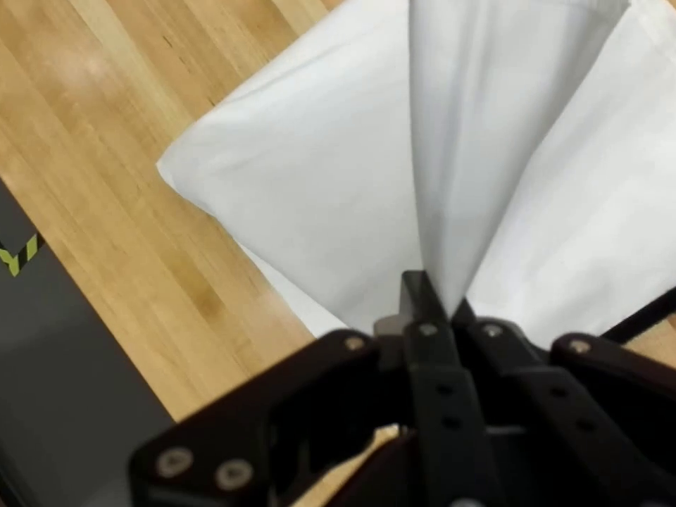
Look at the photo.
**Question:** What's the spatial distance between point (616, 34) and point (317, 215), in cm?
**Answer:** Estimated: 21.2 cm.

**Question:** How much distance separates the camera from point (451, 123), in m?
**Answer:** Somewhere near 0.145 m.

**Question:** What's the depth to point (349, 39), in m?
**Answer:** It's 0.343 m away.

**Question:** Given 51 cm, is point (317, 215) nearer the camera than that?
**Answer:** Yes.

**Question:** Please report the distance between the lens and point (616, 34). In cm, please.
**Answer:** Estimated at 29.1 cm.

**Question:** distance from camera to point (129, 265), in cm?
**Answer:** I'd estimate 45.9 cm.

